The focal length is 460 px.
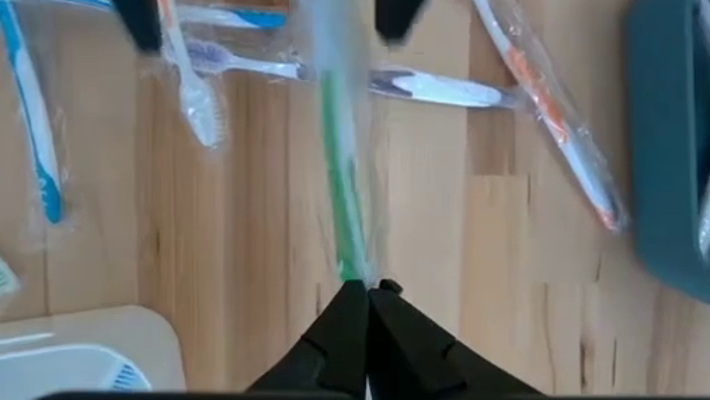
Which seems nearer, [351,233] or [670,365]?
[351,233]

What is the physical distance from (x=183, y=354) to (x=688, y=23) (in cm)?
29.1

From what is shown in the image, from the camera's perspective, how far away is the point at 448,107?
255 mm

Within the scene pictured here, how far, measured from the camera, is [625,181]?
0.28m

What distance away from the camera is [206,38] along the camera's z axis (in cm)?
22.5

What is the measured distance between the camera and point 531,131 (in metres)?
0.27

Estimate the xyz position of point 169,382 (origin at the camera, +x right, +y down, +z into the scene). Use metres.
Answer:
(-0.094, 0.092, 0.219)

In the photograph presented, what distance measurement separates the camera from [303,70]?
236 millimetres

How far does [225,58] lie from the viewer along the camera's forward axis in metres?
0.23

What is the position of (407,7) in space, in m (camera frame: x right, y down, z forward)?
(0.011, -0.041, 0.100)

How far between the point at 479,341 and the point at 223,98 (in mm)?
194

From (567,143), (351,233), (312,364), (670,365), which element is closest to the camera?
(312,364)

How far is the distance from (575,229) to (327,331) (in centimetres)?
23.8

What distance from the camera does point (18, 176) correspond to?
0.21 metres

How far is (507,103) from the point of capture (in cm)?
26.0

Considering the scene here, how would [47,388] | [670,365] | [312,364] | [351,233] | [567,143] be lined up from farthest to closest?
1. [670,365]
2. [567,143]
3. [47,388]
4. [351,233]
5. [312,364]

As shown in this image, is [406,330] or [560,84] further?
[560,84]

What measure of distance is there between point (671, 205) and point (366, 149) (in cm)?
15.7

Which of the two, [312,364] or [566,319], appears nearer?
[312,364]

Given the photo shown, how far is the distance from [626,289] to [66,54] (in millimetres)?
334

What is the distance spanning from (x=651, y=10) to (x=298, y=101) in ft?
0.61

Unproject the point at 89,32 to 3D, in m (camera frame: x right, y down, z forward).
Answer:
(-0.129, -0.081, 0.215)

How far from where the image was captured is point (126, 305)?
0.22 metres
